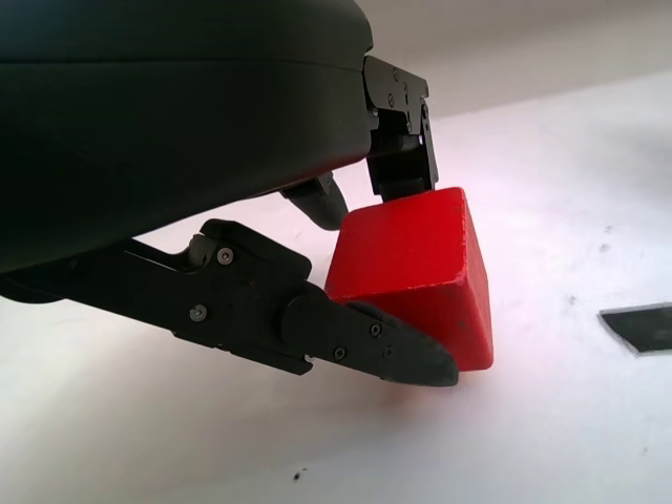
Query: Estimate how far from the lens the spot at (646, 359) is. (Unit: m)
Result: 0.142 m or so.
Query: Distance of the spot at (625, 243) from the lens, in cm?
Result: It's about 19.6 cm away.
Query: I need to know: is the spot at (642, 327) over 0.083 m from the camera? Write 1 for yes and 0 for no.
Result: 1
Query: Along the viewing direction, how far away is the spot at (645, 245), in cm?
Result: That's 19.0 cm.
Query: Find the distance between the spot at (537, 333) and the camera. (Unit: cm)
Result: I'd estimate 16.7 cm.
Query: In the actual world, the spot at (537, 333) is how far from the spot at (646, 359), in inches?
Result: Roughly 1.4 in in a straight line.
